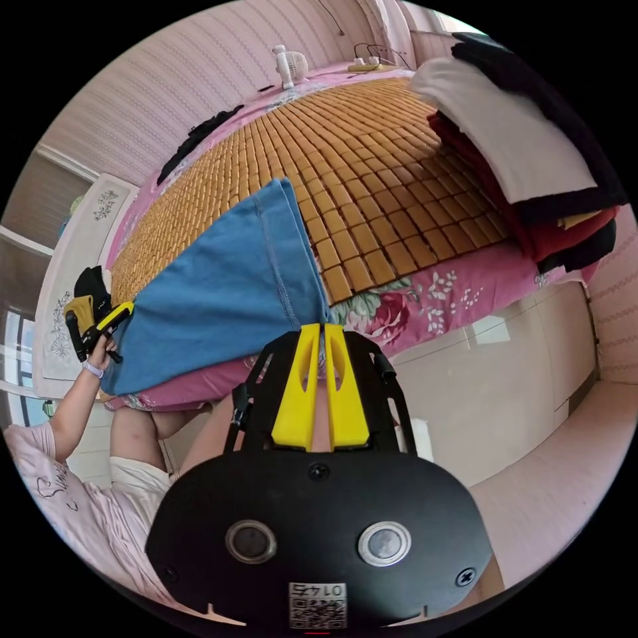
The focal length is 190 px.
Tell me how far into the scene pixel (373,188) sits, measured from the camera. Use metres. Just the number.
0.206
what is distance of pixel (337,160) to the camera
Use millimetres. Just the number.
234
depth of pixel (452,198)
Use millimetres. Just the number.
170
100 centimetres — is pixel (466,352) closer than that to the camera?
Yes.
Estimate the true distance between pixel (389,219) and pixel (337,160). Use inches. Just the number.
6.2
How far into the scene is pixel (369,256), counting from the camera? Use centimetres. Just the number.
19.4
